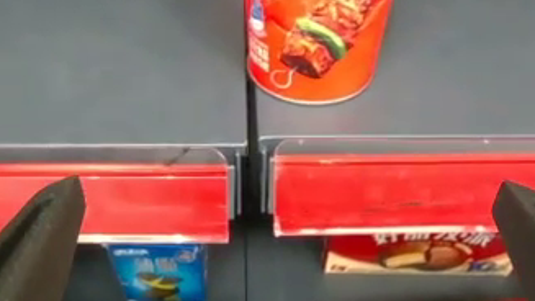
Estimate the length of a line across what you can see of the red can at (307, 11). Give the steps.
Real span ≈ 6.6 cm
Endpoints: (247, 11), (388, 11)
Span in the image = 388 - 247 = 141 px
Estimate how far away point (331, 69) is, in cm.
26.0
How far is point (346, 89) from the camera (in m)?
0.270
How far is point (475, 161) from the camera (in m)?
0.260
